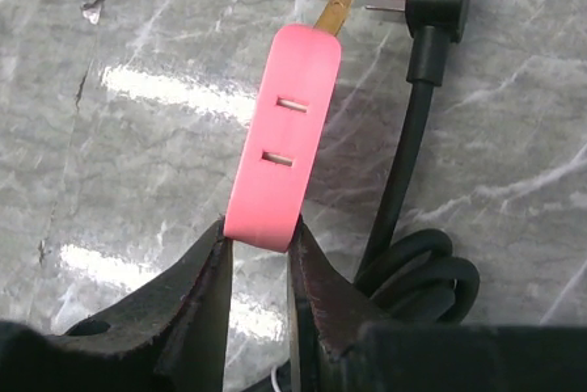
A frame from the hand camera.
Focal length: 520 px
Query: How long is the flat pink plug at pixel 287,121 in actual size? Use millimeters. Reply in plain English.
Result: End to end, the flat pink plug at pixel 287,121 spans about 53 mm.
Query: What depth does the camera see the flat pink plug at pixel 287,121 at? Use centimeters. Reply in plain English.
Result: The range from the camera to the flat pink plug at pixel 287,121 is 11.8 cm.
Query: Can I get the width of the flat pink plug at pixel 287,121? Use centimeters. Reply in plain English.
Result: Edge to edge, the flat pink plug at pixel 287,121 spans 1.6 cm.
